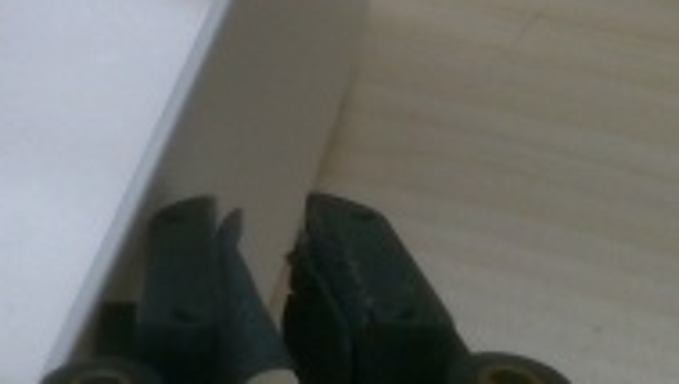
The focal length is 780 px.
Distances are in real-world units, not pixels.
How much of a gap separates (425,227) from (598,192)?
1.99 inches

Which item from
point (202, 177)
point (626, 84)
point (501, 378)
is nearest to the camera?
point (501, 378)

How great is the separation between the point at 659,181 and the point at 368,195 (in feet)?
0.273

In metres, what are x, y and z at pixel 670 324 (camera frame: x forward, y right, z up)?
(0.232, 0.088, -0.036)

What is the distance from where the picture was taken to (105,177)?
0.244 meters

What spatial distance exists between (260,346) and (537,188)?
17.7 centimetres

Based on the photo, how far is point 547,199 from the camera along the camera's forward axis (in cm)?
24.6

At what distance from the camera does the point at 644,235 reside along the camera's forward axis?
0.794 ft

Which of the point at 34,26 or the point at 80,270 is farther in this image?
the point at 34,26

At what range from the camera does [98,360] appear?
2.78 inches

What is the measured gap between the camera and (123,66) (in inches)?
10.26

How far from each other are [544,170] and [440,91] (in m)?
0.040

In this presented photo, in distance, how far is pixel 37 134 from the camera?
0.250 m

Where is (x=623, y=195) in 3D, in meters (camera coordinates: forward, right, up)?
(0.247, 0.081, -0.001)

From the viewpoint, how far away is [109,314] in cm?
8.6

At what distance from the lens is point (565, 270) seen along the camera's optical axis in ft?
0.781

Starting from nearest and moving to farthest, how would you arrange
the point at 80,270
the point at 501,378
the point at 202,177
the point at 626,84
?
the point at 501,378 < the point at 202,177 < the point at 80,270 < the point at 626,84

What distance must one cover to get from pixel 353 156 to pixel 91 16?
0.350ft

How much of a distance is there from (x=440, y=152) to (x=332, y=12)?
73 millimetres

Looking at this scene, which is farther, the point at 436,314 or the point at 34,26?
the point at 34,26

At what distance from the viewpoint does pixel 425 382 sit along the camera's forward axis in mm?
78

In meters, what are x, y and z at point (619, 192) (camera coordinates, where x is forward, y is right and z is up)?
(0.247, 0.080, 0.000)

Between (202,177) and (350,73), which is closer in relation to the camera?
(202,177)
